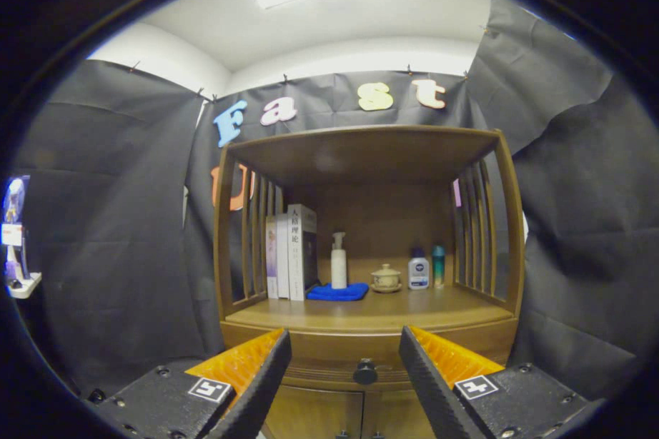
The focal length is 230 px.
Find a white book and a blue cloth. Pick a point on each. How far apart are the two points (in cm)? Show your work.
White book: at (284, 215), depth ≈ 55.4 cm
Blue cloth: at (354, 292), depth ≈ 55.3 cm
Gap in the image plane ≈ 27.6 cm
Depth gap = 55.4 - 55.3 = 0.1 cm
Straight-line distance = √(gap in the image plane² + depth gap²) = √(27.6² + 0.1²) = 27.6 cm
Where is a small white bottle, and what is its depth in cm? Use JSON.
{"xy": [417, 267], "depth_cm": 63.6}
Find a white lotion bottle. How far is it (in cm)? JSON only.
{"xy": [337, 255], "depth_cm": 65.4}
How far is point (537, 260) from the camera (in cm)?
75.8
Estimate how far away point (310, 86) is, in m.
1.03
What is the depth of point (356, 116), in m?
1.00
